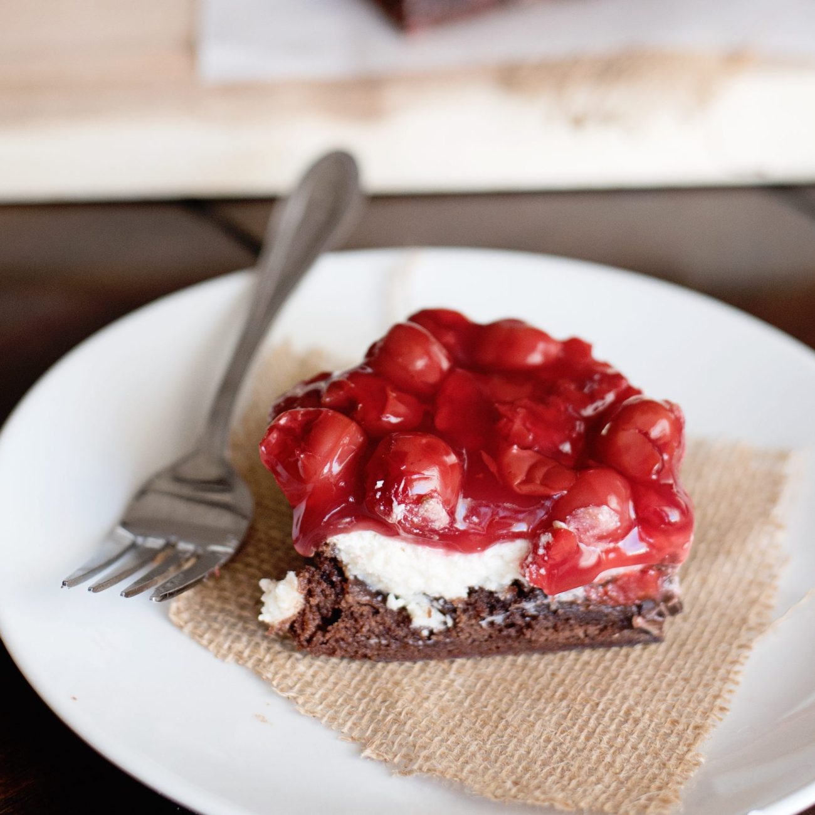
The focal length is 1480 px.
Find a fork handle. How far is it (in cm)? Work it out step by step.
Pixel: (286, 269)
Edges: (200, 447), (342, 154)
Size in the image = √((342 − 200)² + (447 − 154)²) = 326 px
Actual size ≈ 8.4 cm
Depth = focal length × actual size / size in the image = 1480 × 8.4 / 326 = 38.1 cm
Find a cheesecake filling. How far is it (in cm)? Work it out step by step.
Pixel: (418, 575)
Edges: (261, 585), (636, 569)
Size in the image = √((636 − 261)² + (585 − 569)²) = 375 px
Actual size ≈ 7.2 cm
Depth = focal length × actual size / size in the image = 1480 × 7.2 / 375 = 28.4 cm
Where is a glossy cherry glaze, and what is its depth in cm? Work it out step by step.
Pixel: (488, 452)
Edges: (273, 413), (684, 491)
Size in the image = √((684 − 273)² + (491 − 413)²) = 418 px
Actual size ≈ 8.0 cm
Depth = focal length × actual size / size in the image = 1480 × 8.0 / 418 = 28.3 cm
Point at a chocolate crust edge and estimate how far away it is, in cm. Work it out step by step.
Pixel: (469, 615)
Edges: (287, 622), (678, 612)
Size in the image = √((678 − 287)² + (622 − 612)²) = 391 px
Actual size ≈ 7.6 cm
Depth = focal length × actual size / size in the image = 1480 × 7.6 / 391 = 28.8 cm
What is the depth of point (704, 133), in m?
0.466
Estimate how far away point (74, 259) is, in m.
0.409
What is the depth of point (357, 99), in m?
0.453
